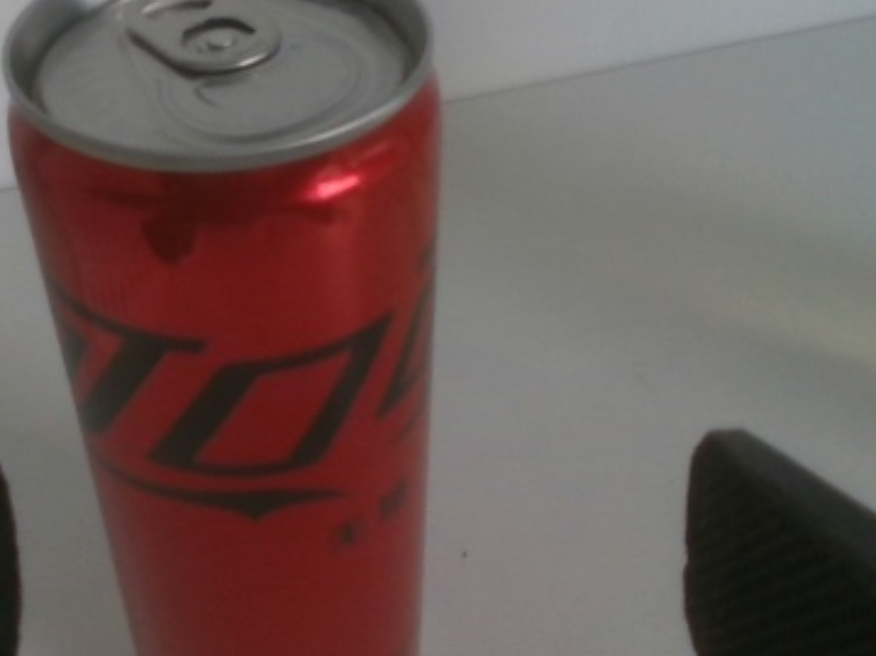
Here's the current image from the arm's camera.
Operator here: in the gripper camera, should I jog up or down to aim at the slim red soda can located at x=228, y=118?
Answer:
In the picture, up.
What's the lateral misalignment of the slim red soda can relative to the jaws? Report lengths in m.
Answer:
For the slim red soda can: 0.019 m to the left.
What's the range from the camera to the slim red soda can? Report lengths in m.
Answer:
The camera is 0.174 m from the slim red soda can.
